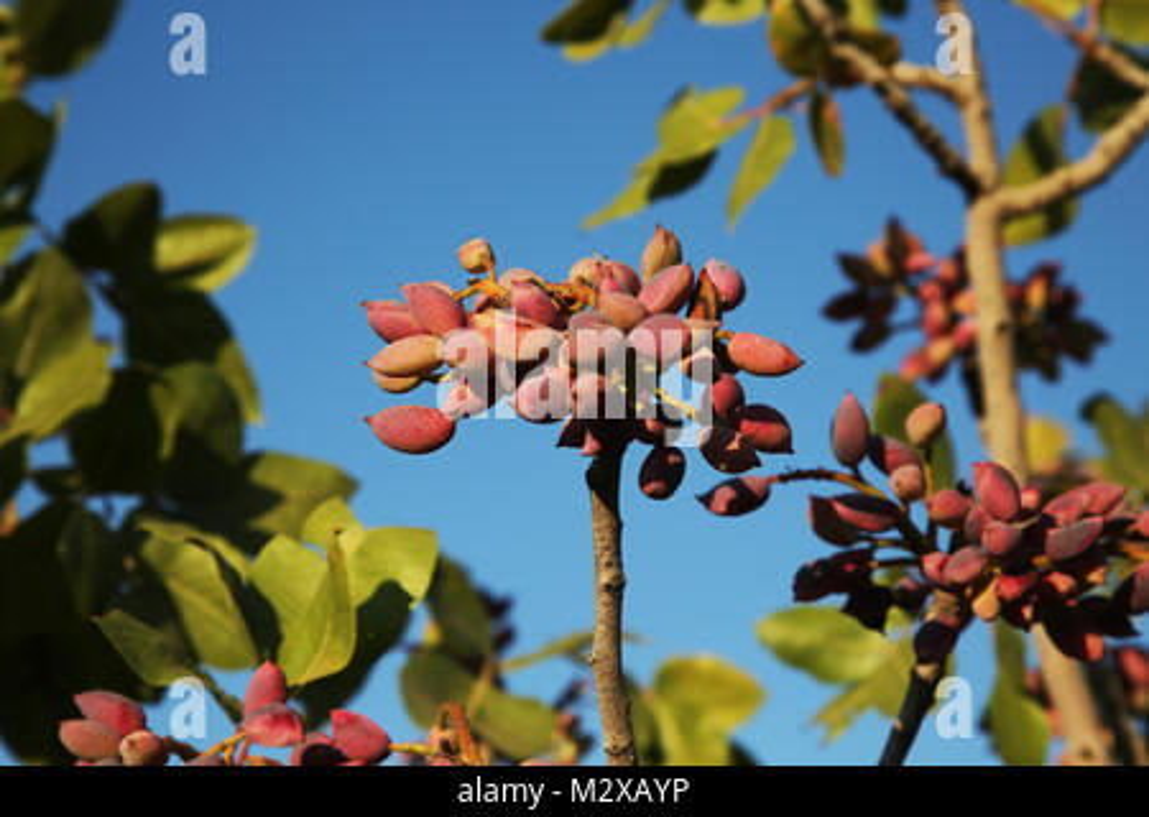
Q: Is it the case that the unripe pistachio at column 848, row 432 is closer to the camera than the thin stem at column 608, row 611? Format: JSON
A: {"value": false}
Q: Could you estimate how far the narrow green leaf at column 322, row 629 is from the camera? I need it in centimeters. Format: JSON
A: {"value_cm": 58.9}
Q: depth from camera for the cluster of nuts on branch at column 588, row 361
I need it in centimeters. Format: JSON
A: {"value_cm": 48.4}
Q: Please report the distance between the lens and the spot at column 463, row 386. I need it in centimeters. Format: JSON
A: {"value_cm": 51.3}
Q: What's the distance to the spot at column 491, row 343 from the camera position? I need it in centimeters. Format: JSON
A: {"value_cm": 50.0}
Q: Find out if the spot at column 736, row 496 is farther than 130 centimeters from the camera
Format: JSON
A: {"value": false}
